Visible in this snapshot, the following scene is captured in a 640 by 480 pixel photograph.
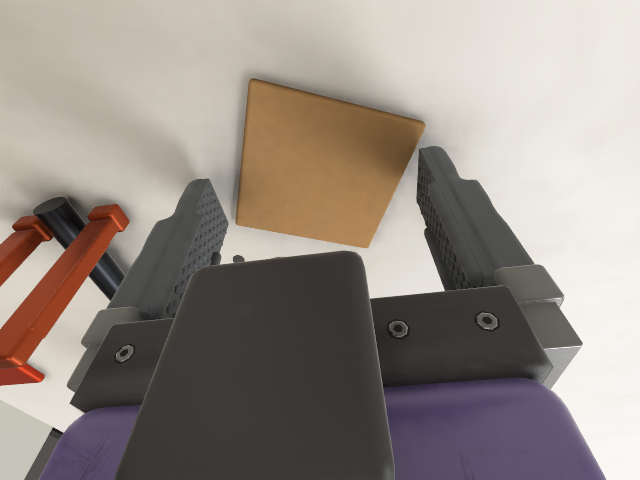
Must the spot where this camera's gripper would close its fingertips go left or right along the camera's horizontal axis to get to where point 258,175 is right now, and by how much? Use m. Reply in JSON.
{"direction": "left", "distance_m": 0.029}

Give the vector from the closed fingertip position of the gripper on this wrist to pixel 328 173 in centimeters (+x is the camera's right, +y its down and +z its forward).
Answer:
(0.6, -0.9, 0.7)

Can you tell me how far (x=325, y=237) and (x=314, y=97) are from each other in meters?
0.08

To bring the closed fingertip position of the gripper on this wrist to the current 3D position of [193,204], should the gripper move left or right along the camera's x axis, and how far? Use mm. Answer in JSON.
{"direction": "left", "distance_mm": 50}

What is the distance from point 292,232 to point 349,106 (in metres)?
0.08

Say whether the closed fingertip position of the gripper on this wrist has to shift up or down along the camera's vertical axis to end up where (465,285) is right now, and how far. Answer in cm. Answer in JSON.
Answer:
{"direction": "down", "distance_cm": 3.9}

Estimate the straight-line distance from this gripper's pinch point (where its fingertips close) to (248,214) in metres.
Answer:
0.04

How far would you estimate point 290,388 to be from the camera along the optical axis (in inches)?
1.58

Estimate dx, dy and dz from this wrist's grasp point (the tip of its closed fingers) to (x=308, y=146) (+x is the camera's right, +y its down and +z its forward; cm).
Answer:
(-0.3, -1.9, -0.3)

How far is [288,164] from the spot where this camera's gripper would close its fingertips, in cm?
1.8

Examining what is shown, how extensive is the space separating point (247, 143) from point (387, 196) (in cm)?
7.5

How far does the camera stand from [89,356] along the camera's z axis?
8.7 centimetres

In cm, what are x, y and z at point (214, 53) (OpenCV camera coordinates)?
(-4.2, -7.5, 13.2)

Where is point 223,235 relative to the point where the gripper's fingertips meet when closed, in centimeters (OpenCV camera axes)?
(-4.5, 2.2, 0.4)

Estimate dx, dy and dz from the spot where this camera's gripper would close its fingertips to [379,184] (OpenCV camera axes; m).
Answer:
(0.032, -0.004, 0.011)

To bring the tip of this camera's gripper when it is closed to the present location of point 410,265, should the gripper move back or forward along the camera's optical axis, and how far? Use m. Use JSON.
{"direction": "forward", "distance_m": 0.059}

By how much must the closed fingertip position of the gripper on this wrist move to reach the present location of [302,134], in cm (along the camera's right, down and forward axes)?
(-0.6, -2.4, -0.7)

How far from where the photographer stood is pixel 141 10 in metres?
0.12

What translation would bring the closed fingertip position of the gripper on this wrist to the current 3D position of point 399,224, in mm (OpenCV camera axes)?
(49, 15, 35)

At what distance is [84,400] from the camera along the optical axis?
67 mm
